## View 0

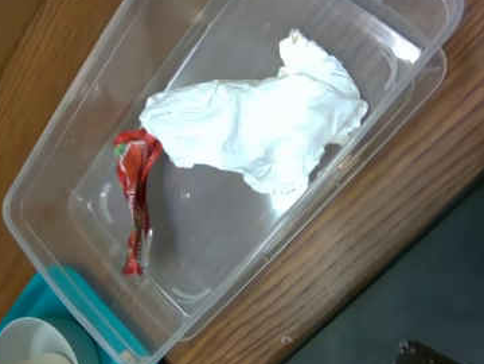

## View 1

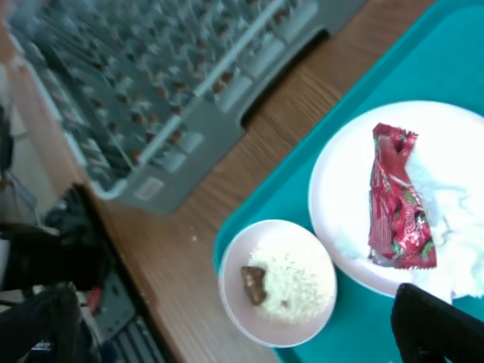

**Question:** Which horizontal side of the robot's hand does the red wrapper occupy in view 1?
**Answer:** right

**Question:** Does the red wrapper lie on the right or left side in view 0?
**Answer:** left

